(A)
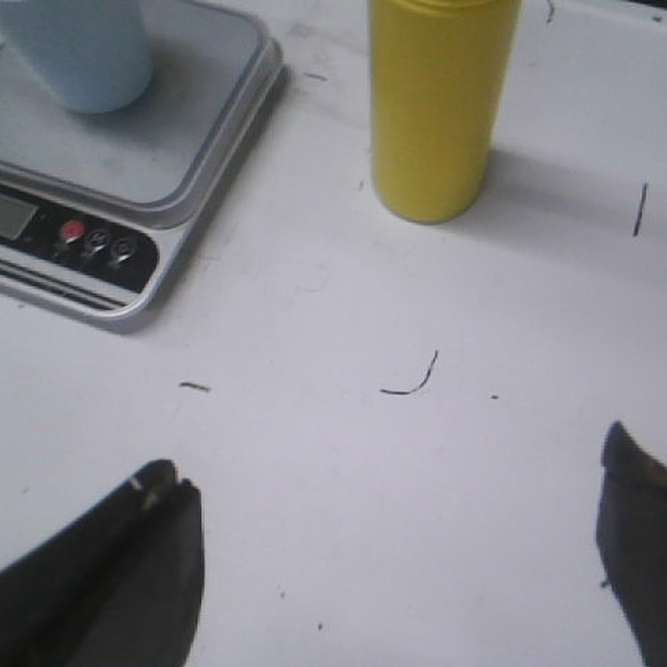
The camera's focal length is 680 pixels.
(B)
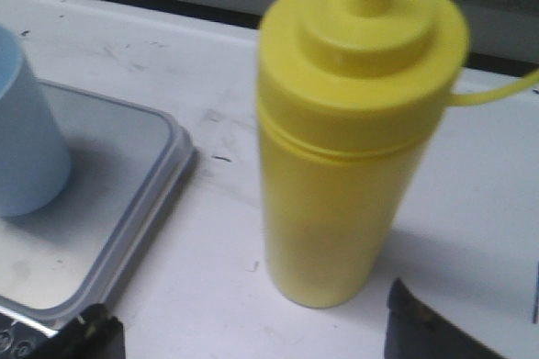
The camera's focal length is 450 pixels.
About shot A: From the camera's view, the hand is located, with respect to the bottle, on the left.
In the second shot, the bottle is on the right.
